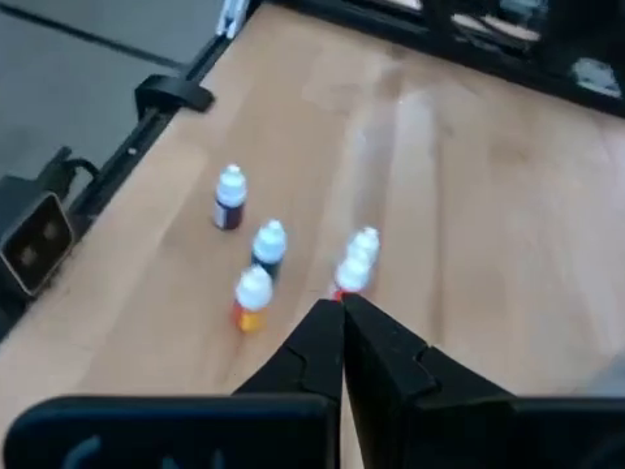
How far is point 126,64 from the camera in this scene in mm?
1720

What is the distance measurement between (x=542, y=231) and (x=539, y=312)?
0.085 metres

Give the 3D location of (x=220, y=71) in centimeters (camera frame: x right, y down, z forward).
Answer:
(-8.5, -15.2, 39.4)

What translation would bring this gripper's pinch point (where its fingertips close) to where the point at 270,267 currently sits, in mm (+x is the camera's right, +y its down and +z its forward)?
(-33, 0, 140)

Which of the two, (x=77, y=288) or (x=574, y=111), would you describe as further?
(x=574, y=111)

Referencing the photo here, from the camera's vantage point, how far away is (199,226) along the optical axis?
278 mm

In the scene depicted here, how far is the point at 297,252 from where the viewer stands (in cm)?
28.3

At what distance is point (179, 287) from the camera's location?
24.6 centimetres

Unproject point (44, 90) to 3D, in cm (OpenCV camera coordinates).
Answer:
(-97.6, -52.4, 152.1)

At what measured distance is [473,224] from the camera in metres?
0.340

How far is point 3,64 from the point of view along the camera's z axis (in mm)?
1558

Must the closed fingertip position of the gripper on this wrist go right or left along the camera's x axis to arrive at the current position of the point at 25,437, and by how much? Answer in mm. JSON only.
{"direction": "left", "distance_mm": 33}

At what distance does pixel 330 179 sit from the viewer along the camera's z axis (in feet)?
1.101

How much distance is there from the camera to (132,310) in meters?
0.231

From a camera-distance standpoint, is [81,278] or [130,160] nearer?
[81,278]

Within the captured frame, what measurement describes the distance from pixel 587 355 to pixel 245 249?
0.236 m

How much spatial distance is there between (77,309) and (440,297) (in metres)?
0.220

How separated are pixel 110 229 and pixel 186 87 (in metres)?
0.153

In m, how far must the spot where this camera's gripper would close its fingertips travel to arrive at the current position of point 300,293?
0.155

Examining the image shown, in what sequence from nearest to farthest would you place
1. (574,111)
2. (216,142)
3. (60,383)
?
(60,383) < (216,142) < (574,111)

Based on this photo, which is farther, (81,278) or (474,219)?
(474,219)

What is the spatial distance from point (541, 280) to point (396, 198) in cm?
12.2

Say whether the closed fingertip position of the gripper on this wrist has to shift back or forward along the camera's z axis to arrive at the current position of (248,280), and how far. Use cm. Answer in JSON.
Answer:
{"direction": "forward", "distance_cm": 10.2}

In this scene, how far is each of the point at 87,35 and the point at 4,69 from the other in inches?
15.27

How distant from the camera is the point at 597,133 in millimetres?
479

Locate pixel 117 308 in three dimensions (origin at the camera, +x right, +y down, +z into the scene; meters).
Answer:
(-0.107, 0.040, 0.230)

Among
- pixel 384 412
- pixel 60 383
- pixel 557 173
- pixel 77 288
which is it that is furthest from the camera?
pixel 557 173
